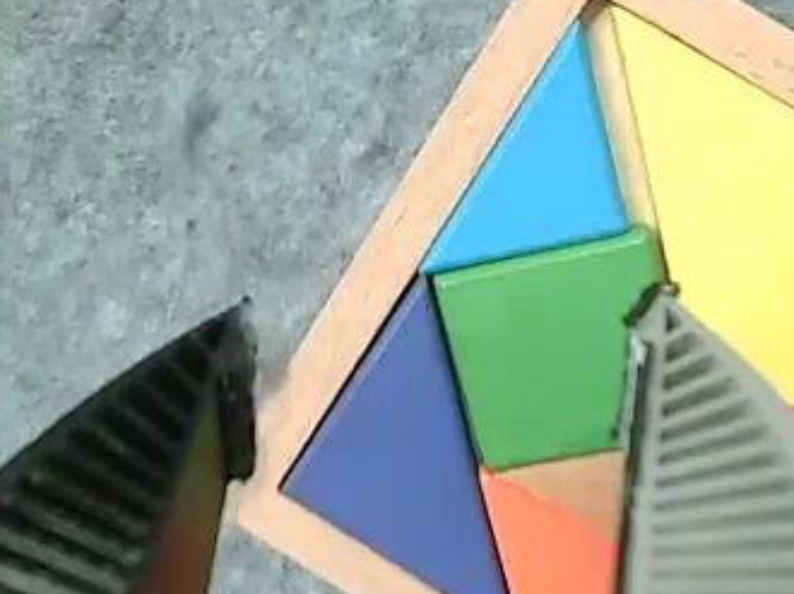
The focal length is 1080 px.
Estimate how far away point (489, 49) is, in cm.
17.1
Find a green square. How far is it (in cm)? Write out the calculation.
Pixel: (544, 347)
Edge pixels: (541, 252), (590, 453)
Span in pixels = sqrt((590 - 541)**2 + (453 - 252)**2) = 207 px
Physical span ~ 3.5 cm
Distance from the camera = focal length * physical span / span in pixels = 1080 * 3.5 / 207 = 18.3 cm
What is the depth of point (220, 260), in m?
0.196
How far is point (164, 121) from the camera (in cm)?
19.2
